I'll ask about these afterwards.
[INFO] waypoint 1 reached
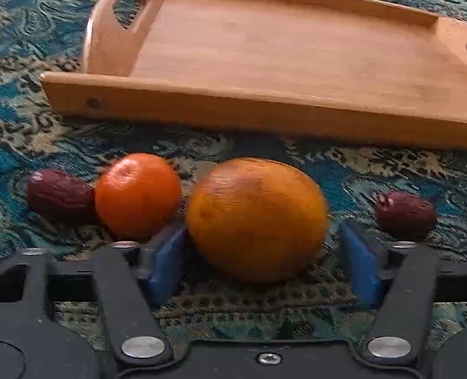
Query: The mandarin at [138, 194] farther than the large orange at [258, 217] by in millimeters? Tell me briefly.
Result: That's about 22 millimetres.
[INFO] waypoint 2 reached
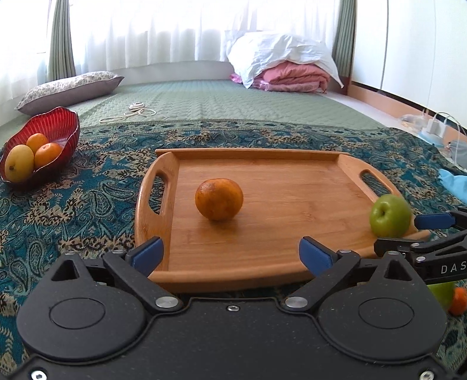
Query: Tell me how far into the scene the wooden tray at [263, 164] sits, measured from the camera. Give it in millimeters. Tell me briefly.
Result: Its depth is about 375 millimetres.
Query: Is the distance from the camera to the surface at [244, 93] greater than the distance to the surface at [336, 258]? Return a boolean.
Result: True
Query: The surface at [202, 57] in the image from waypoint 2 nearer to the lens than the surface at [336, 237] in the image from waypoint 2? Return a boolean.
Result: False
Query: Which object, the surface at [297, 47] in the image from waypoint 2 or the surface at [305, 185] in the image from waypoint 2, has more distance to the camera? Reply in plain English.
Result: The surface at [297, 47] in the image from waypoint 2, I'd say.
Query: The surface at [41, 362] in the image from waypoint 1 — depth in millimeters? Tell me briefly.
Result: Around 58 millimetres.
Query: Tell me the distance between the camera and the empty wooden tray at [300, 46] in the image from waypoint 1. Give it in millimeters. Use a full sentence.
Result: The empty wooden tray at [300, 46] in the image from waypoint 1 sits about 321 millimetres away.
